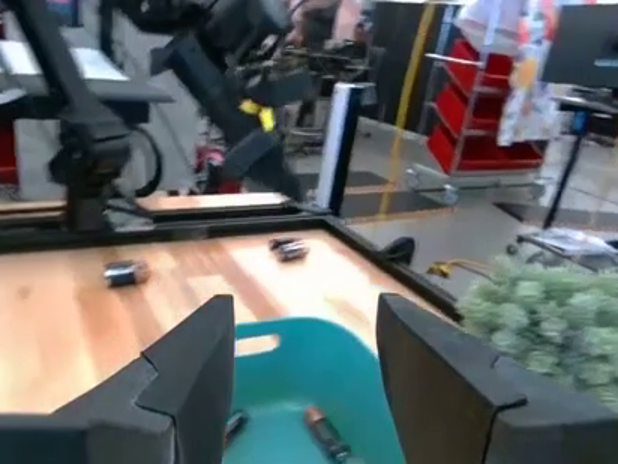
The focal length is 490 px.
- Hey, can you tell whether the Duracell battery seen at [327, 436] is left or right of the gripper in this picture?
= right
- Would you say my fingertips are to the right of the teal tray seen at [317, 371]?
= no
